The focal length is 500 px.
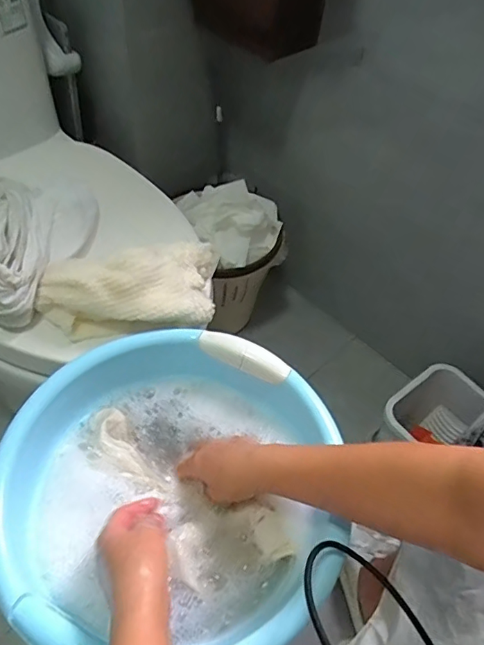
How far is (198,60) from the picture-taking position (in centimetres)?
93.5

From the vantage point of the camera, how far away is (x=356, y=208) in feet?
3.599

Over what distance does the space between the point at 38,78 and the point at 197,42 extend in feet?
0.948

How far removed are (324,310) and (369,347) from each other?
0.139 m

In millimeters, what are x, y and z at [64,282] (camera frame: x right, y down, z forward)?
(-208, -47, 580)

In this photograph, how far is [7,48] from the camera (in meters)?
0.769

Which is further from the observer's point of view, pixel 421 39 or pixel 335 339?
pixel 335 339

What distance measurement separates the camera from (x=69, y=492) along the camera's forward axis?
1.721 ft

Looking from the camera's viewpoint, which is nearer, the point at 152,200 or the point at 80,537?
the point at 80,537

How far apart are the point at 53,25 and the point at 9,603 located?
900 mm

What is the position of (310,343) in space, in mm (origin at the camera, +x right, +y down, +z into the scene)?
(163, 50, 1171)

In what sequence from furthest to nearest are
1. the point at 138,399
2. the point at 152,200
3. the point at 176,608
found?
the point at 152,200 > the point at 138,399 > the point at 176,608

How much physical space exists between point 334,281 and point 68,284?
73.7 cm

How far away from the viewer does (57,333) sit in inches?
23.54

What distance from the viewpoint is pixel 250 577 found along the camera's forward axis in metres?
0.496

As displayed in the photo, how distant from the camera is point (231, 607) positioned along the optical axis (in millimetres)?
479

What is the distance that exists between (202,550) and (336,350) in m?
0.726

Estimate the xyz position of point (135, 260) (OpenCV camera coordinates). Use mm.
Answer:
(-125, -73, 582)

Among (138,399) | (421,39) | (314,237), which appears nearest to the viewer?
(138,399)

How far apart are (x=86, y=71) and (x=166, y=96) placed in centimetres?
16.8

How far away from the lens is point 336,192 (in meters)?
1.086

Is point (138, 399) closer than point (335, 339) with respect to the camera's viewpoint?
Yes

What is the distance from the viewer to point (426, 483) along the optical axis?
356 millimetres
